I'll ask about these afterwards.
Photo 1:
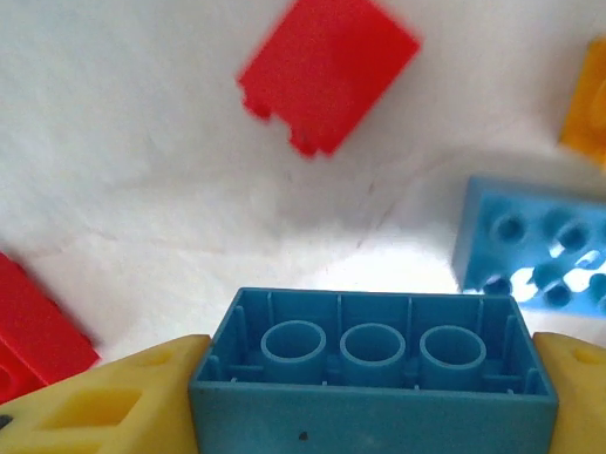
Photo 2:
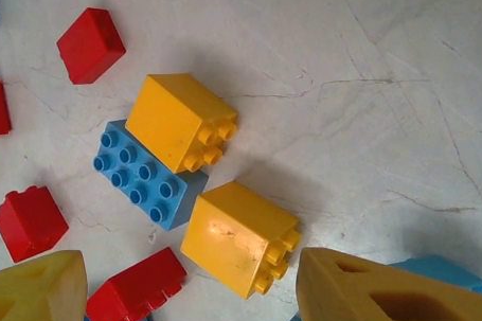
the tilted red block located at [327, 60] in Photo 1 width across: 31 mm
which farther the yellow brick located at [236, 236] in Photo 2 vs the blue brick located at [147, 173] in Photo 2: the blue brick
